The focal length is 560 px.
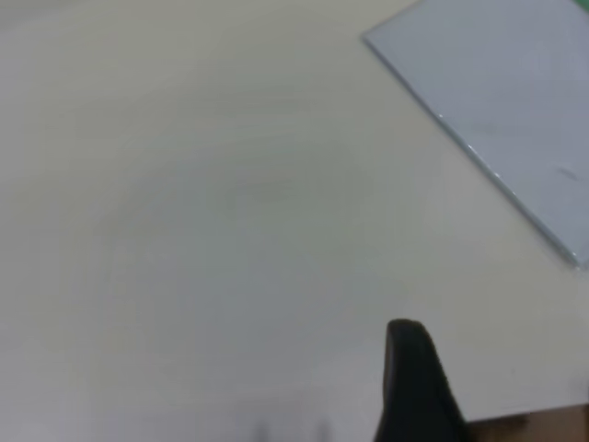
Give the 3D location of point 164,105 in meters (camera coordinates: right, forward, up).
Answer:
(-0.136, 0.564, 0.122)

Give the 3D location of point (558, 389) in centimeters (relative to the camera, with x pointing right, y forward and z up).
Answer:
(21.7, 48.0, -13.7)

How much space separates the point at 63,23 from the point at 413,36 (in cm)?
36.6

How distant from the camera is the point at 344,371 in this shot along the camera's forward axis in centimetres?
48.3

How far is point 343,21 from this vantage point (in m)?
0.599

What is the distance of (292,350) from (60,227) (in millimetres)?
240

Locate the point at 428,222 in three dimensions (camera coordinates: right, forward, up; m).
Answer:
(0.119, 0.527, 0.005)

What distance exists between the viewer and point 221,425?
469 millimetres

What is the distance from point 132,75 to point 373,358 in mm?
365

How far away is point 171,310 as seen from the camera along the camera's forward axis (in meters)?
0.498

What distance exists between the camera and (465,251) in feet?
1.699

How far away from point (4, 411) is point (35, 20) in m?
0.392

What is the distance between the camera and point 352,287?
50.6 centimetres

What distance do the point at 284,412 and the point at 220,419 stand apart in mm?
54

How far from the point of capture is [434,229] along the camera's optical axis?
524mm

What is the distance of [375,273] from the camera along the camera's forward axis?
20.10 inches

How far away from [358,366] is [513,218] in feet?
0.659

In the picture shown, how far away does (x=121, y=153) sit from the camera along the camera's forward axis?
546mm
